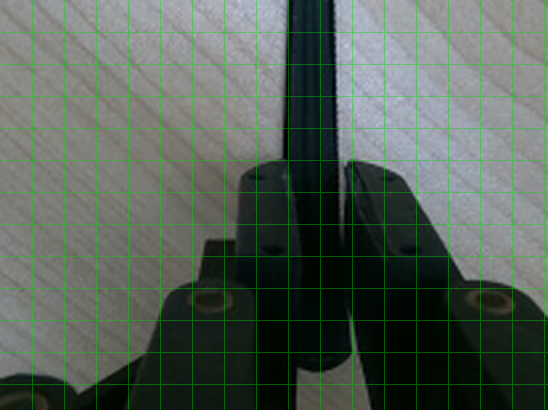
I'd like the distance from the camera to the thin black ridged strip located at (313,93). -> roughly 4.2 inches
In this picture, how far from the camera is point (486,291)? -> roughly 2.8 inches
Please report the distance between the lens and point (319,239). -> roughly 3.7 inches
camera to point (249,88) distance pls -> roughly 4.3 inches
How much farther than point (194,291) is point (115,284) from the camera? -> roughly 1.7 inches
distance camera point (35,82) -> roughly 4.1 inches
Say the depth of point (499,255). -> roughly 4.7 inches
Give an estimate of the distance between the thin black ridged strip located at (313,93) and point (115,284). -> roughly 2.1 inches
